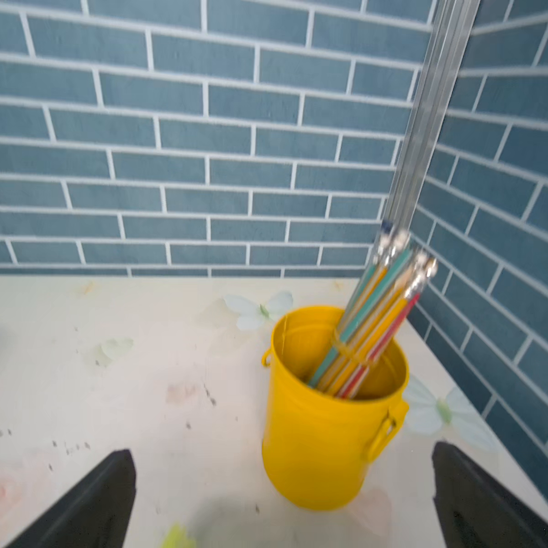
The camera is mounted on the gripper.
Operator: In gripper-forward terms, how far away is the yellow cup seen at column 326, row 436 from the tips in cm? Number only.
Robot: 7.1
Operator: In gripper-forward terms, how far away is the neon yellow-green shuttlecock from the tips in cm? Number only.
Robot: 5.5
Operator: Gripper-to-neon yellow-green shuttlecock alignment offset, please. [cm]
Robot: left: 6.7 / down: 14.8
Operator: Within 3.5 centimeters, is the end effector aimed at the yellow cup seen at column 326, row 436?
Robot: no
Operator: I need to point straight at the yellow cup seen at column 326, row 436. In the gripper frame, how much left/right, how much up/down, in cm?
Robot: right: 3.2 / down: 7.9
